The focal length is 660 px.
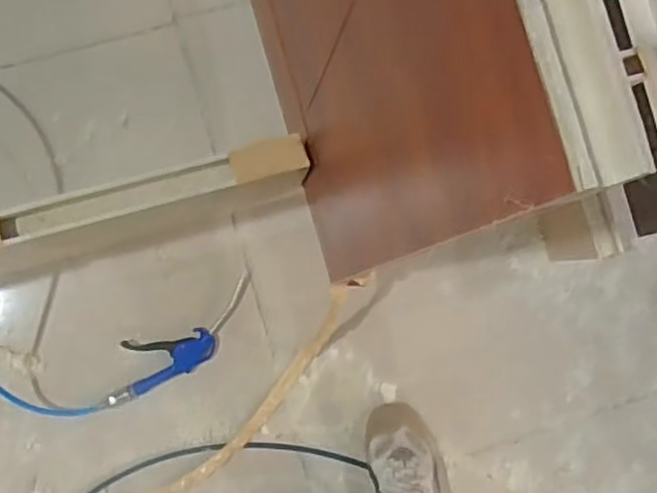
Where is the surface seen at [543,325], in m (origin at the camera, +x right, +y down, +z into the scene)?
(0.371, 0.137, 1.147)

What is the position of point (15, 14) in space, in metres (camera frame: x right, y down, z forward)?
(-0.494, -0.366, 1.047)

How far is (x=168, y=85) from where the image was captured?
3.504ft

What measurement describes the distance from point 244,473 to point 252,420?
85 millimetres

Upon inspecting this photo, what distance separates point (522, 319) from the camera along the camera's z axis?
3.736ft

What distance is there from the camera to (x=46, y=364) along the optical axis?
41.10 inches

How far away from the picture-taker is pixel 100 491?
103.7 centimetres

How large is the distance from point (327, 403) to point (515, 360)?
0.329 metres

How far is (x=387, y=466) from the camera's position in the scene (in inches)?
40.75

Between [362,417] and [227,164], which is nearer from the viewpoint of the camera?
[227,164]

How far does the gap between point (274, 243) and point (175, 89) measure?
0.966ft

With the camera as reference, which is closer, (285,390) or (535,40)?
(535,40)

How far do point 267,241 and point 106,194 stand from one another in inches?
13.33

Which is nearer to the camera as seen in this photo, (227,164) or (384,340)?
(227,164)

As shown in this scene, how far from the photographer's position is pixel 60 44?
105.4cm

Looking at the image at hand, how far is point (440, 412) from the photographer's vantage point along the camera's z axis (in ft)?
3.625

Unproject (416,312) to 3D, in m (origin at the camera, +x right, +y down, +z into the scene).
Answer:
(0.146, 0.109, 1.091)

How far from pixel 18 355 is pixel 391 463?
0.603m

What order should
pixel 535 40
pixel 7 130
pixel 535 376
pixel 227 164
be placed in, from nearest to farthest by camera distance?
pixel 535 40 → pixel 227 164 → pixel 7 130 → pixel 535 376

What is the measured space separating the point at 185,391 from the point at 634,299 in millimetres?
779

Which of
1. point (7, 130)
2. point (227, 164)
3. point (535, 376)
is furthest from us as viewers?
point (535, 376)

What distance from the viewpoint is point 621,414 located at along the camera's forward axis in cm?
113.5

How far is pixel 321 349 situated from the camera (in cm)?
106.4
